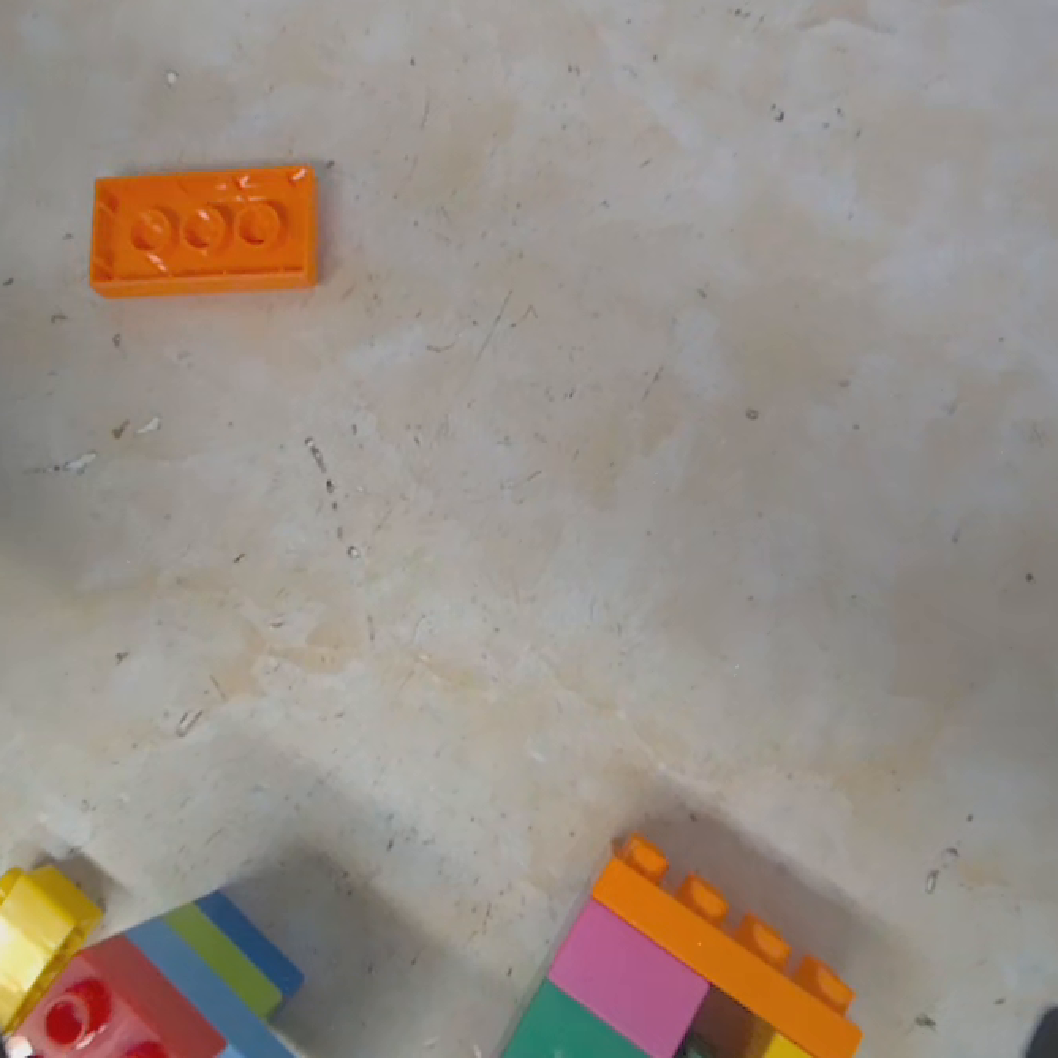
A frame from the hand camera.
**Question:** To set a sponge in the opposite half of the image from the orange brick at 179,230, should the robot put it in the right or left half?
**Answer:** right

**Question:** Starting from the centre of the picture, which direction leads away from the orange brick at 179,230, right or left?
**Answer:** right

